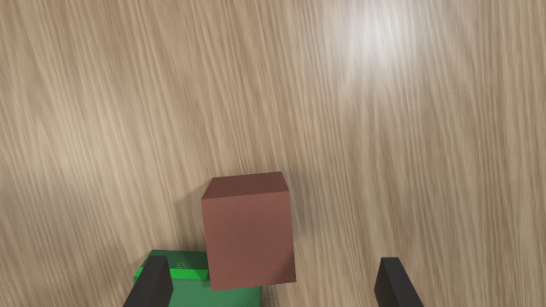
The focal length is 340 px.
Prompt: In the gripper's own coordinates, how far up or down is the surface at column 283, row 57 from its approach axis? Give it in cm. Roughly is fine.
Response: Target offset 4 cm up.

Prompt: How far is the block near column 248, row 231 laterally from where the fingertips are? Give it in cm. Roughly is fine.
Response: From here, 1 cm left.

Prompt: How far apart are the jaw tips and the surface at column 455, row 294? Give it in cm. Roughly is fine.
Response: The fingertips are 15 cm from the surface at column 455, row 294.

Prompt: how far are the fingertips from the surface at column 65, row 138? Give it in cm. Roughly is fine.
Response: Estimated at 13 cm.

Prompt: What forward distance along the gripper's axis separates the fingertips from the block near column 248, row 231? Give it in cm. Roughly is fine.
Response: That'd be 4 cm.

